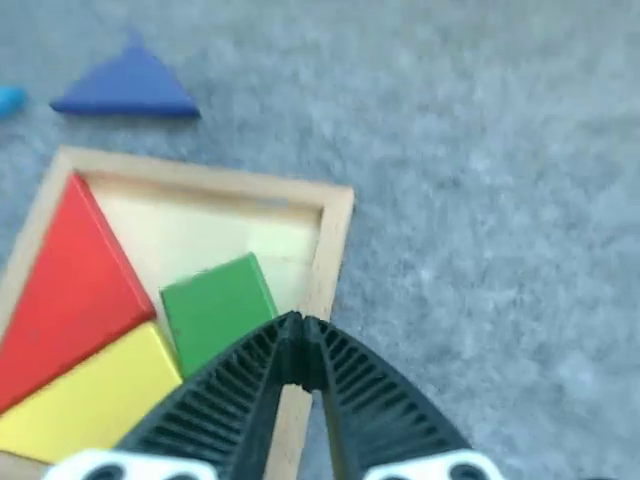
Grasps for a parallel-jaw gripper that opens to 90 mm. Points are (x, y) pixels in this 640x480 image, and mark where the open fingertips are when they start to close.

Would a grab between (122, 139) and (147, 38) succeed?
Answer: Yes

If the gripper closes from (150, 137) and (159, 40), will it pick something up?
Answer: Yes

